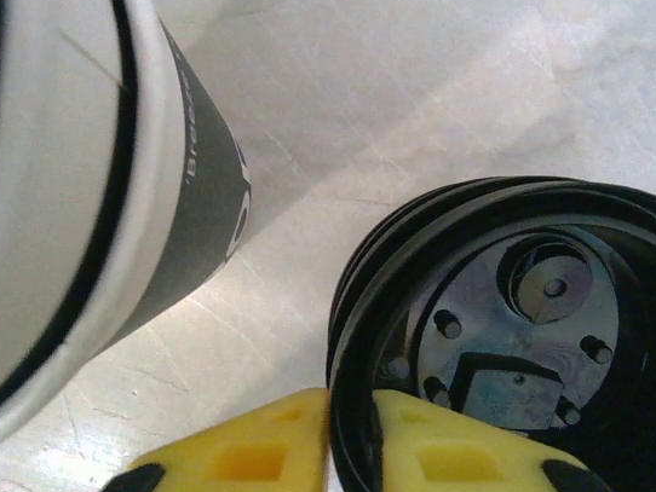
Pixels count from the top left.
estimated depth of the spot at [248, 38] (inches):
6.3
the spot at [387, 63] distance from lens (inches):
6.2
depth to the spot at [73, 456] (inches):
6.5
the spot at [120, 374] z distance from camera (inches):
6.4
